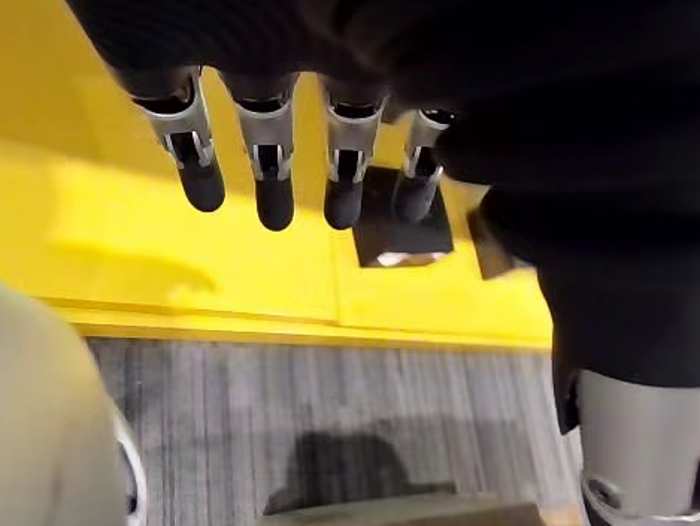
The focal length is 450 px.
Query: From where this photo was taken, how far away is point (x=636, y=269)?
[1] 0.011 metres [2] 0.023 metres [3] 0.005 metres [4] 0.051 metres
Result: 4
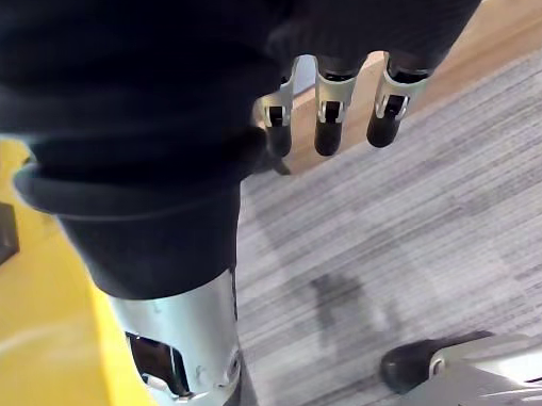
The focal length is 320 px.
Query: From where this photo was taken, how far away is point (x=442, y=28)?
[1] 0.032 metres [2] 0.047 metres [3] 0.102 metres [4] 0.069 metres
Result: 4
